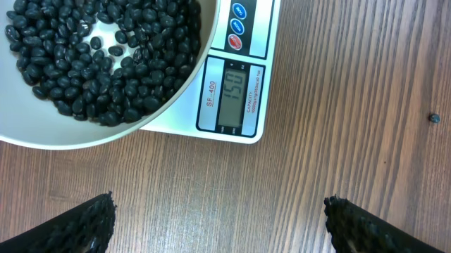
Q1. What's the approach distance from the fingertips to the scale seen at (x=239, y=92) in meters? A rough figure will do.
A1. approximately 0.13 m

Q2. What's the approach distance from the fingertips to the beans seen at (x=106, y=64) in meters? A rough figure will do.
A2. approximately 0.10 m

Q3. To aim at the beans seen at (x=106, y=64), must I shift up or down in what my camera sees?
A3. up

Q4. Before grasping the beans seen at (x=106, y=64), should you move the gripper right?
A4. nope

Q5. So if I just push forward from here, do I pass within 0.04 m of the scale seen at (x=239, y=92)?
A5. yep

